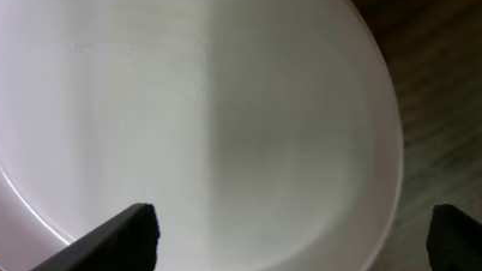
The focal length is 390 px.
Measured along the approach axis, the fingertips are short of the plate at pixel (146, 76) by 2.5 in.
In the gripper's own frame, the plate at pixel (146, 76)'s up/down displacement from the approach line is 0.5 in up.
The TCP must translate sideways to align with the plate at pixel (146, 76), by 2.1 in left.
